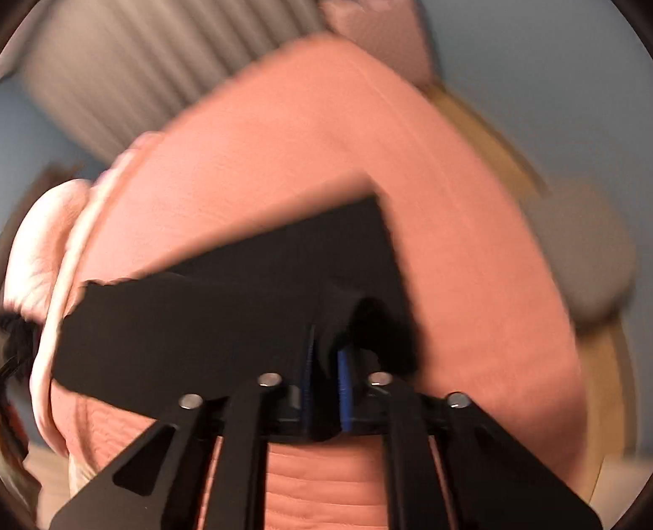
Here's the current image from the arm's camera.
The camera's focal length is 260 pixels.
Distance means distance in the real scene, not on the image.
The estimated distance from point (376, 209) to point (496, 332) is 16.3 cm.
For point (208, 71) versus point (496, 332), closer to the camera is point (496, 332).
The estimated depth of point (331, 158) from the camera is 32.6 cm.
